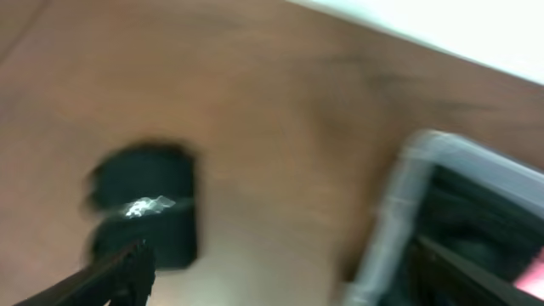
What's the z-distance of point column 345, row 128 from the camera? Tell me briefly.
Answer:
Seen from the camera, point column 345, row 128 lies at a depth of 42.3 cm.
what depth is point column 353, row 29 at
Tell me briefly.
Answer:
The range from the camera to point column 353, row 29 is 46.3 cm.
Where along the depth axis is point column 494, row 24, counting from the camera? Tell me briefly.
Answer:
The estimated depth of point column 494, row 24 from the camera is 38.1 cm.
